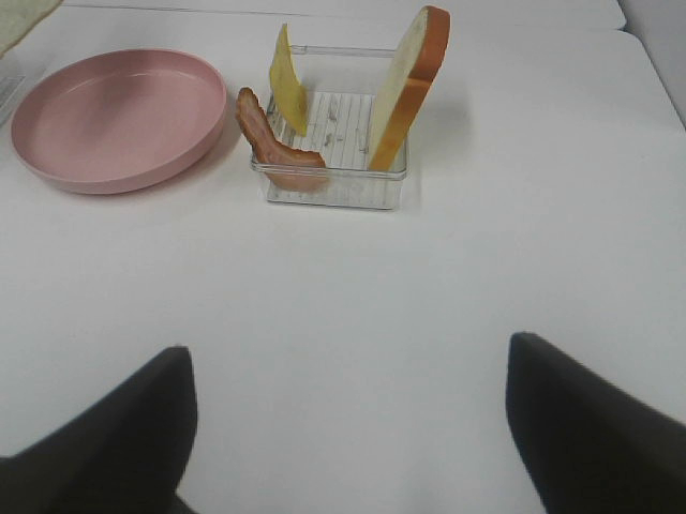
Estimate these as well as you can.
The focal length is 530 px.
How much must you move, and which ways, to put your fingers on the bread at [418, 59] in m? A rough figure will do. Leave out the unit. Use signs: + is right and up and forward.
[0.07, 0.05, 0.34]
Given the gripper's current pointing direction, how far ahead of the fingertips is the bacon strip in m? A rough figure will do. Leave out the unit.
0.35
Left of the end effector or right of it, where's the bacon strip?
left
